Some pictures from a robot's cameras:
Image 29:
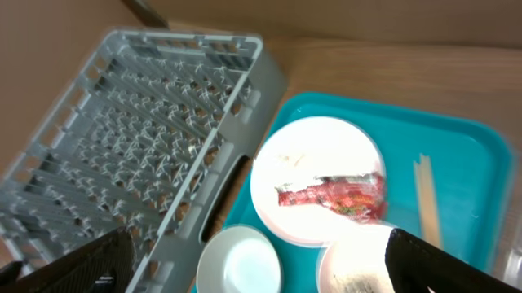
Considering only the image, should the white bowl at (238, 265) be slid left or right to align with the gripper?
Right.
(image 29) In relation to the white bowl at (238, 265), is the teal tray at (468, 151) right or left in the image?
Right.
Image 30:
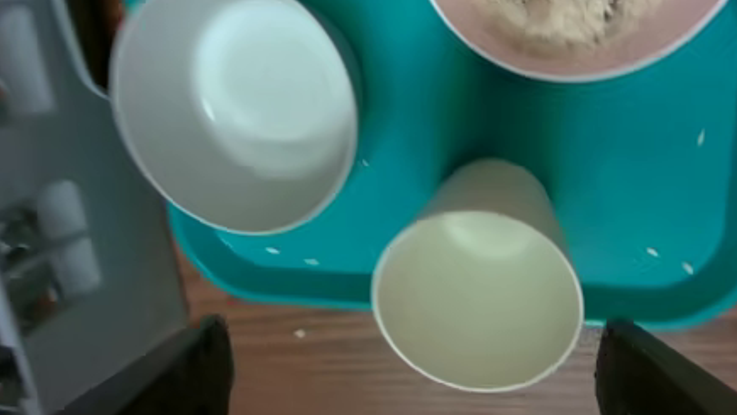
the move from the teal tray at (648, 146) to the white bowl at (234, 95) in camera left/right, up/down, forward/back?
20.2 centimetres to the left / 2.7 centimetres up / 3.8 centimetres forward.
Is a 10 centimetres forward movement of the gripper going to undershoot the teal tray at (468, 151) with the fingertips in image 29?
Yes.
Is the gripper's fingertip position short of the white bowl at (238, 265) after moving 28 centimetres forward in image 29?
No.
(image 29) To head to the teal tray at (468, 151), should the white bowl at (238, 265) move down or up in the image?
Up.
